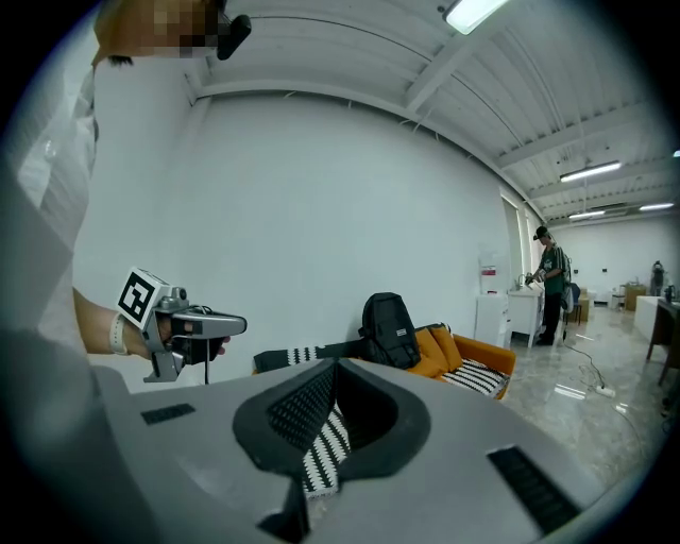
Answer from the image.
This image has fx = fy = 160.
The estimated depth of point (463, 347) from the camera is 1.1 metres.
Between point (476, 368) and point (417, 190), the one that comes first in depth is point (476, 368).
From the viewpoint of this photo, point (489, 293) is 1.4 metres away.
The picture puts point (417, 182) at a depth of 1.3 metres.
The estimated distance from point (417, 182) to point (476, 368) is 1.6 metres.
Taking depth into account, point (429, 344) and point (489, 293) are 1.1 metres apart.
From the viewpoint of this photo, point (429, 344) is 1.0 metres away.
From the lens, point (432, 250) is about 1.3 metres away.
